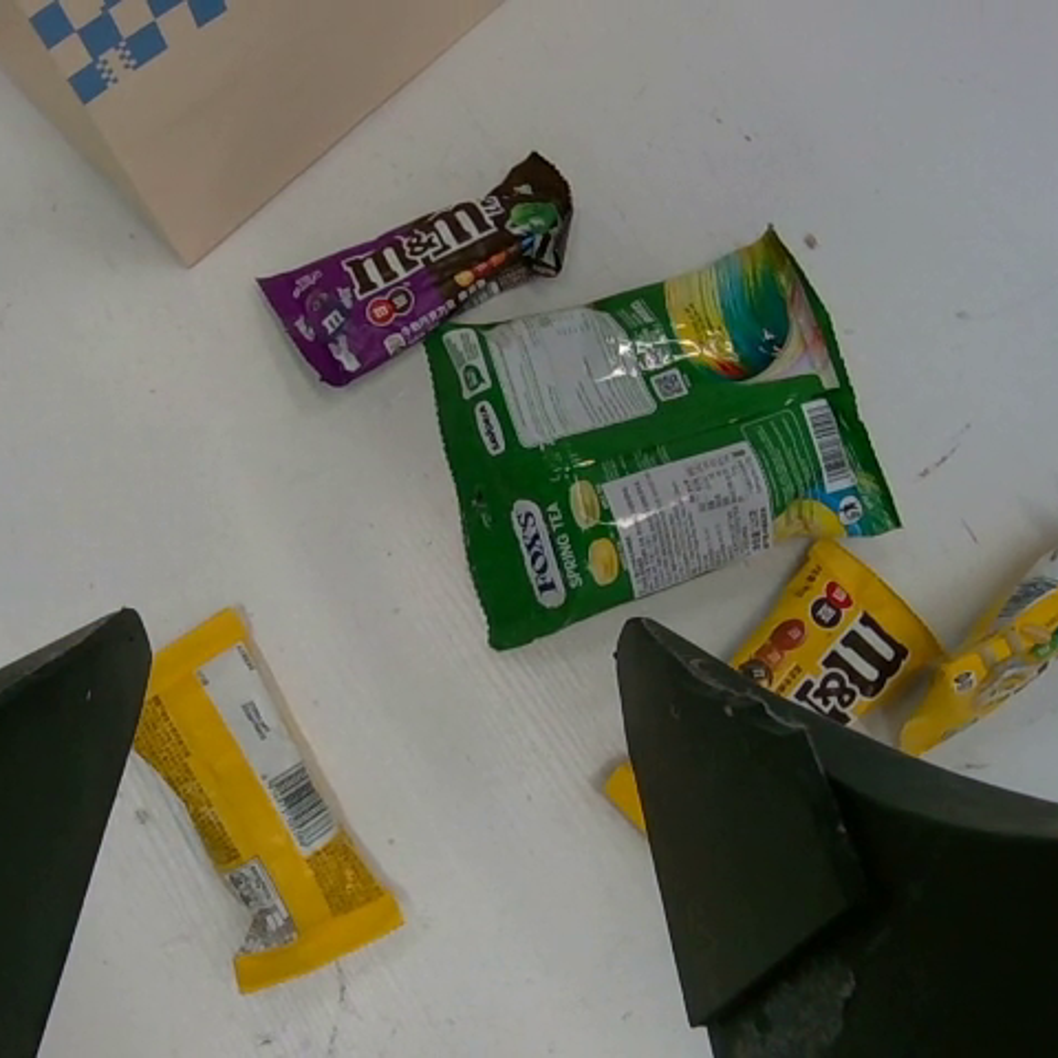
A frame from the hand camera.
Quick one: is the green pouch under 12 centimeters wide?
=> Nope
Depth estimate for the yellow candy packet @ [219, 737], please. Use a full sentence.
=> The distance between the lens and the yellow candy packet @ [219, 737] is 32.9 centimeters.
Find the real distance, not the image one, between the yellow candy packet @ [219, 737] and the yellow bar wrapper @ [840, 649]. Use a full sentence.
=> From the yellow candy packet @ [219, 737] to the yellow bar wrapper @ [840, 649] it is 24.7 centimeters.
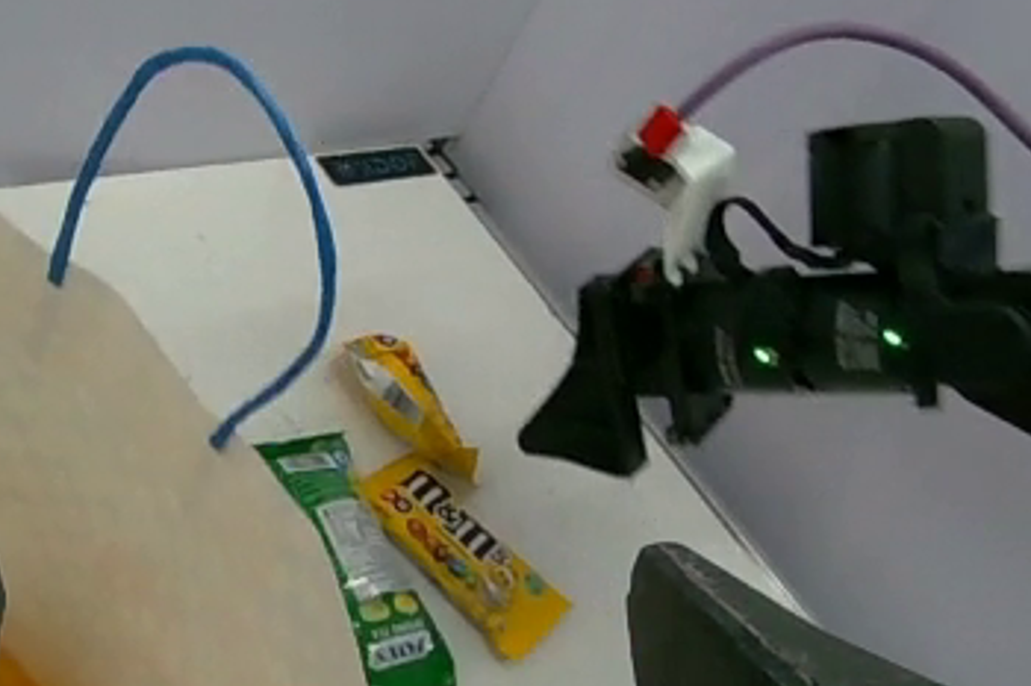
Depth estimate for the yellow bar wrapper @ [461, 554], please. Use a full sentence.
=> The distance between the lens and the yellow bar wrapper @ [461, 554] is 69.5 centimeters.
Find the real distance, not the image one, between the yellow bar wrapper @ [461, 554] and the yellow candy packet @ [381, 363]. Use a full sentence.
=> From the yellow bar wrapper @ [461, 554] to the yellow candy packet @ [381, 363] it is 13.4 centimeters.
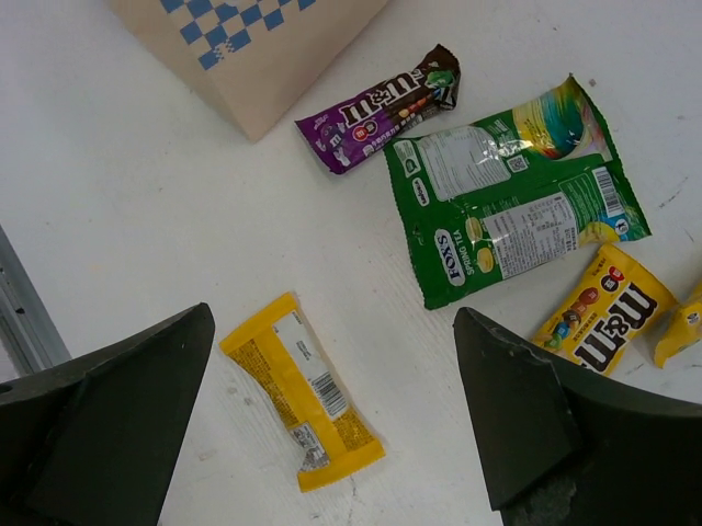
Depth estimate for the yellow bar wrapper @ [683, 333], please. Use a full sentence.
=> The distance between the lens and the yellow bar wrapper @ [683, 333] is 28.2 centimeters.
Find the real distance, not the image one, between the green pouch @ [500, 194] and the yellow candy packet @ [276, 347]. Use a full sentence.
=> From the green pouch @ [500, 194] to the yellow candy packet @ [276, 347] it is 20.0 centimeters.
